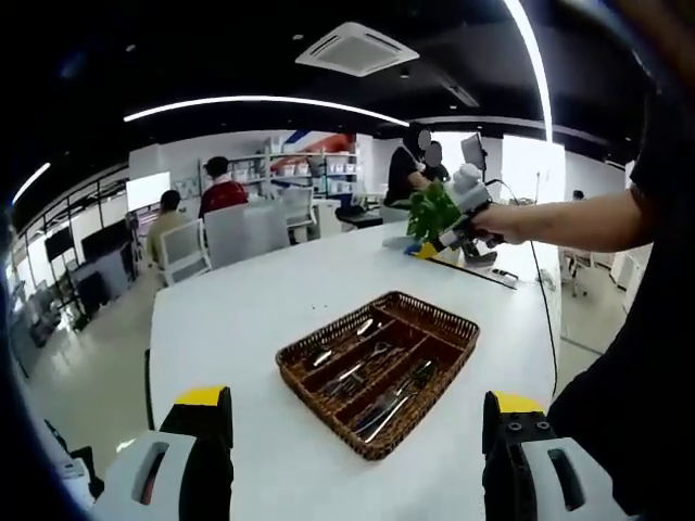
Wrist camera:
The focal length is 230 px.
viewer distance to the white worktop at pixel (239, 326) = 21 inches.
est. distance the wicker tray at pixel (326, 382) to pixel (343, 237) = 38 inches.
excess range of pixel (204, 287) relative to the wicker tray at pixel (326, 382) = 14 inches.
